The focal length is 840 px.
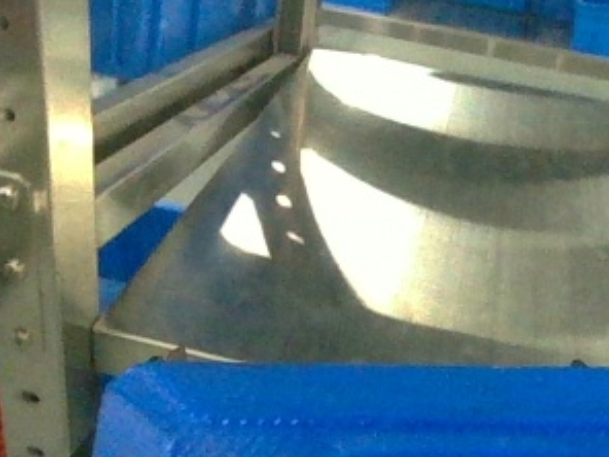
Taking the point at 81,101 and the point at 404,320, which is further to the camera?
the point at 404,320

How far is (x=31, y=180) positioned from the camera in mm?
461

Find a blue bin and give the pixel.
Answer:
(406, 398)

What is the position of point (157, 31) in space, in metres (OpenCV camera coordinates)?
(-0.146, -0.195, 0.822)

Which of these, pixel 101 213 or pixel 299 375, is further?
pixel 101 213

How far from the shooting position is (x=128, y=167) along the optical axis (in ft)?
1.952

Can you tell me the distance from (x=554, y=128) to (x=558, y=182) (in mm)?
139

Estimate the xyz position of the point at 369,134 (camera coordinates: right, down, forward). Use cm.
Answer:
(6.7, -9.8, 86.6)

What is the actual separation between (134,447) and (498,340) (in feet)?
1.695

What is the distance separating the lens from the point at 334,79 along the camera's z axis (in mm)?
993

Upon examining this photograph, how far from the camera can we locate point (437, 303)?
1.985 feet

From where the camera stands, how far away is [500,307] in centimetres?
61.0

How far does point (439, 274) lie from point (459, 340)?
0.269 feet

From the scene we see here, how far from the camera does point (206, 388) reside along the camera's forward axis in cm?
8.5

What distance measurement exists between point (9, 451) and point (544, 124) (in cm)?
65.4

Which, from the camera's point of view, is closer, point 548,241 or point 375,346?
point 375,346

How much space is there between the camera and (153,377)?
0.286 feet

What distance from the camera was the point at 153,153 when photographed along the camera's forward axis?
63.6 cm
